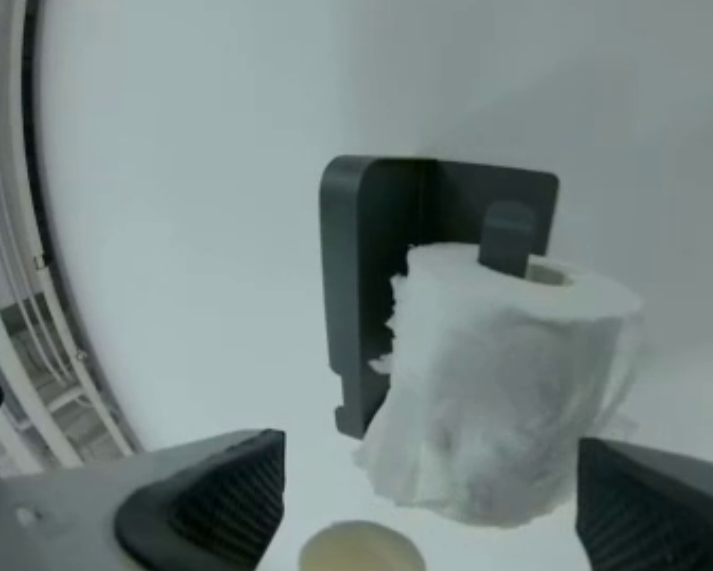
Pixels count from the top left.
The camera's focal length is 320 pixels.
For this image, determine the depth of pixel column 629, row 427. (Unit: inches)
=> 7.7
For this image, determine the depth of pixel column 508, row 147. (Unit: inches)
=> 7.3
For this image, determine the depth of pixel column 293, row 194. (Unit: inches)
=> 11.8
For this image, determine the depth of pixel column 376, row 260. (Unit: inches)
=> 6.8
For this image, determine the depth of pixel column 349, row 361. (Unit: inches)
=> 7.3
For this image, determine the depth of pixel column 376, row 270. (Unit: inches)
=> 6.8
